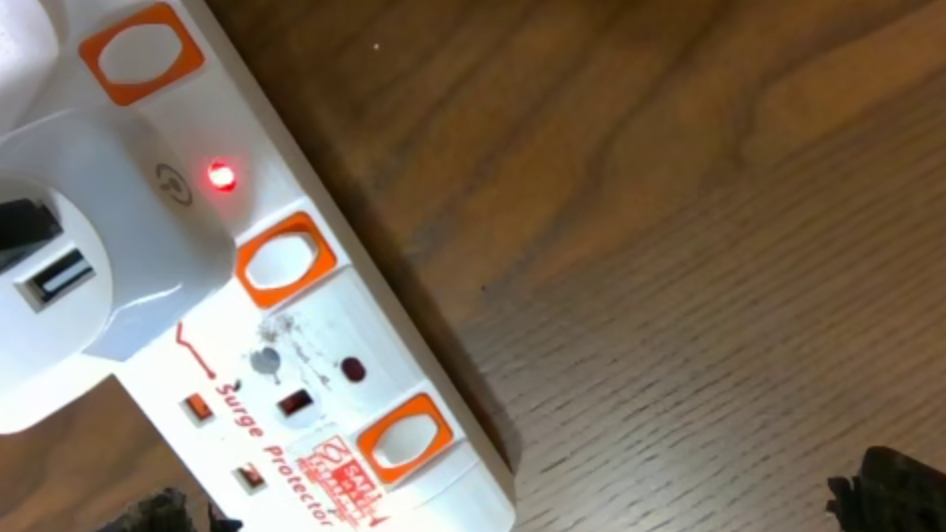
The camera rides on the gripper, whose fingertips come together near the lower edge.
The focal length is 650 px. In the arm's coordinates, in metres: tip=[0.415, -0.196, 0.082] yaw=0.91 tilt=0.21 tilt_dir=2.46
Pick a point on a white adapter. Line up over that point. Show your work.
White adapter: pixel (7, 313)
Where the gripper would land: (499, 347)
Offset right in the picture ≈ -0.090 m
Offset up in the picture ≈ 0.024 m
Picture right, in the arm's axes = (cos(yaw), sin(yaw)) = (cos(0.91), sin(0.91)) = (0.614, 0.790)
Picture up, in the arm's axes = (-sin(yaw), cos(yaw)) = (-0.790, 0.614)
Move = offset right · picture right + offset up · picture up = -0.090 · (0.614, 0.790) + 0.024 · (-0.790, 0.614) = (-0.074, -0.056) m
Goal = tip + move = (0.415, -0.196) + (-0.074, -0.056) = (0.341, -0.252) m
Length of the move = √((-0.074)² + (-0.056)²) = 0.093 m
Lined up before the move (within 0.02 m)? 0.093 ≥ 0.02, so no
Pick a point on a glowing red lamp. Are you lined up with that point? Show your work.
Glowing red lamp: pixel (223, 177)
Where the gripper would land: (499, 347)
Offset right in the picture ≈ -0.062 m
Offset up in the picture ≈ 0.048 m
Picture right, in the arm's axes = (cos(yaw), sin(yaw)) = (cos(0.91), sin(0.91)) = (0.614, 0.790)
Picture up, in the arm's axes = (-sin(yaw), cos(yaw)) = (-0.790, 0.614)
Move = offset right · picture right + offset up · picture up = -0.062 · (0.614, 0.790) + 0.048 · (-0.790, 0.614) = (-0.076, -0.020) m
Goal = tip + move = (0.415, -0.196) + (-0.076, -0.020) = (0.339, -0.216) m
Length of the move = √((-0.076)² + (-0.020)²) = 0.079 m
Lined up (within 0.02 m)? 0.079 ≥ 0.02, so no
